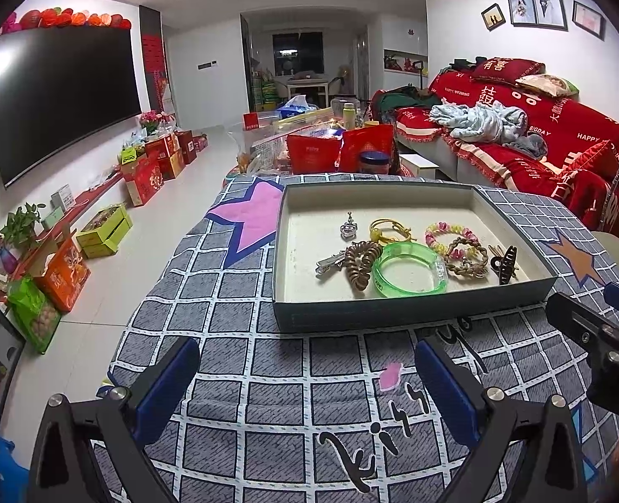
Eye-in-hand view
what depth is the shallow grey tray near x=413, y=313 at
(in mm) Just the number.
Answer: 185
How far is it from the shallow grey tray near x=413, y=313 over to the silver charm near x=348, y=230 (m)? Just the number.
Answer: 0.135
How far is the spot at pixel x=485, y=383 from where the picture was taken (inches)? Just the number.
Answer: 5.6
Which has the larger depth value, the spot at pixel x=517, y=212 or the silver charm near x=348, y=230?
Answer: spot at pixel x=517, y=212
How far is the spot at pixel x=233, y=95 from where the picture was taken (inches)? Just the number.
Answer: 151.9
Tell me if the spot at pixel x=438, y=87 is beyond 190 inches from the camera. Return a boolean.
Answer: false
